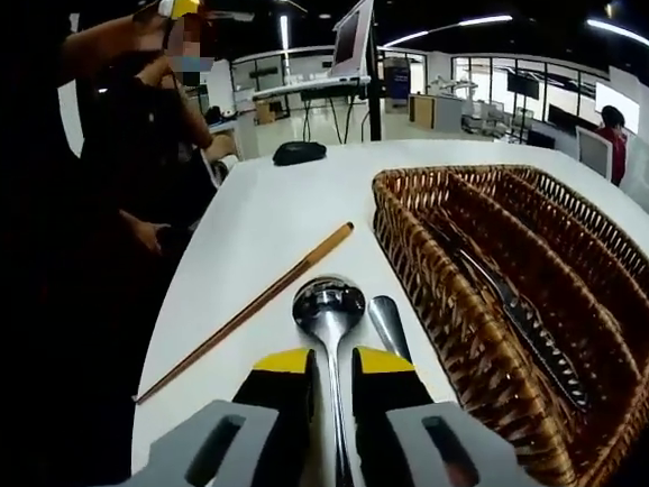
Q: please estimate depth for the point at (448, 277)
A: 10.1 cm
Q: Would the point at (395, 128) be farther from the viewpoint than the point at (241, 351)? Reply YES or NO.
A: YES
Q: What's the z-distance of the point at (215, 229) from the camera?
A: 25.3 cm
